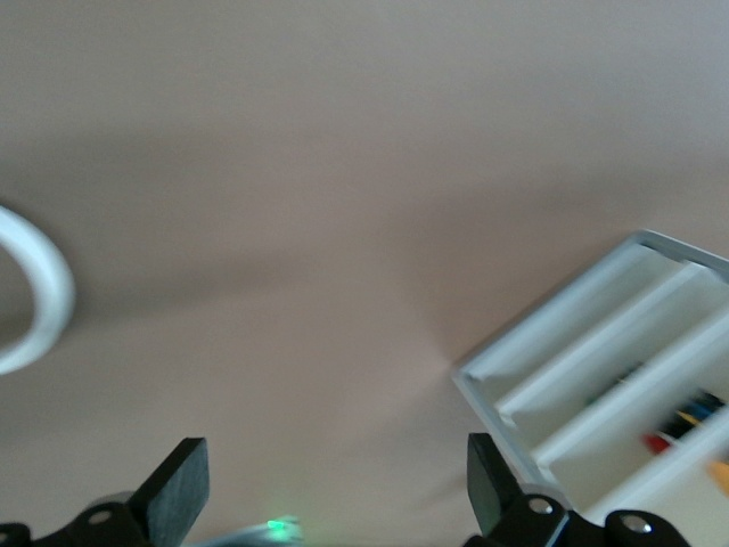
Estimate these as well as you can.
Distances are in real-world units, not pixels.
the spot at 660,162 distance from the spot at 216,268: 48 cm
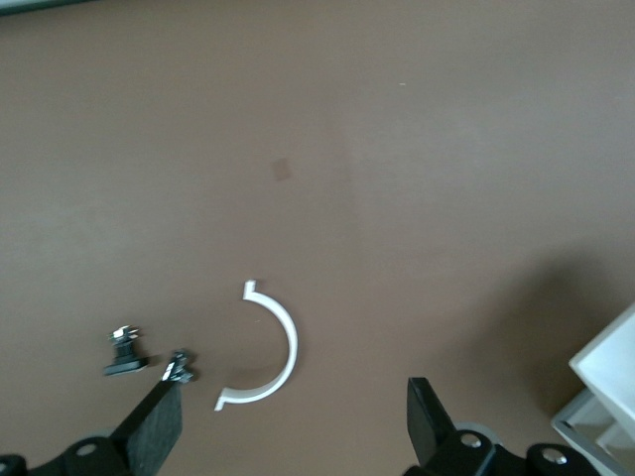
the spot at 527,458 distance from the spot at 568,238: 58 cm
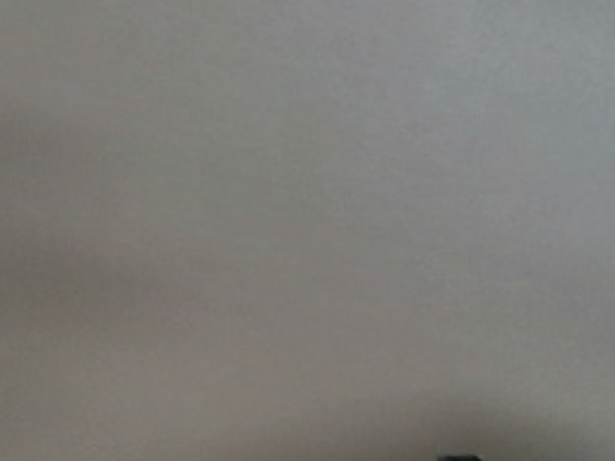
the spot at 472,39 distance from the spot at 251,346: 20 cm
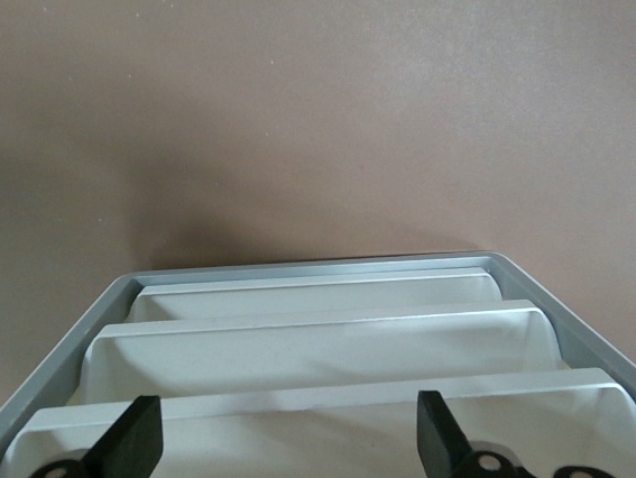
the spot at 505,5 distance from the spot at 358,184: 14 cm
